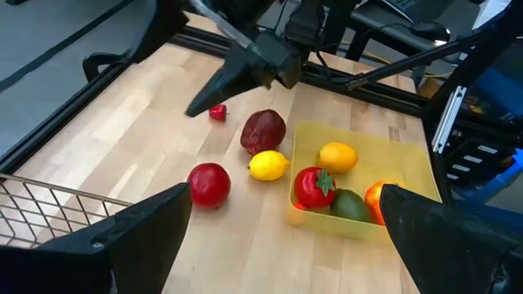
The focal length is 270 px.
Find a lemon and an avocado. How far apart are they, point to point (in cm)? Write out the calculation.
Lemon: pixel (270, 163), depth ≈ 44.5 cm
Avocado: pixel (349, 207), depth ≈ 41.5 cm
Offset across the image ≈ 14.1 cm
Depth offset = 44.5 - 41.5 = 3.0 cm
Total distance = √(offset across the image² + depth offset²) = √(14.1² + 3.0²) = 14.4 cm
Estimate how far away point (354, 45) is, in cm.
91.9
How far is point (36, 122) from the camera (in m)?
1.427
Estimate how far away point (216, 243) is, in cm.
39.3
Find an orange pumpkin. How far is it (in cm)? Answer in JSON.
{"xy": [373, 194], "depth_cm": 43.9}
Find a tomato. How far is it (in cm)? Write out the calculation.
Pixel: (315, 184)
Edge pixels: (293, 187), (335, 187)
Apparent size = 335 - 293 = 42 px
True size ≈ 6.5 cm
Distance = focal length · true size / apparent size = 270 · 6.5 / 42 = 41.8 cm
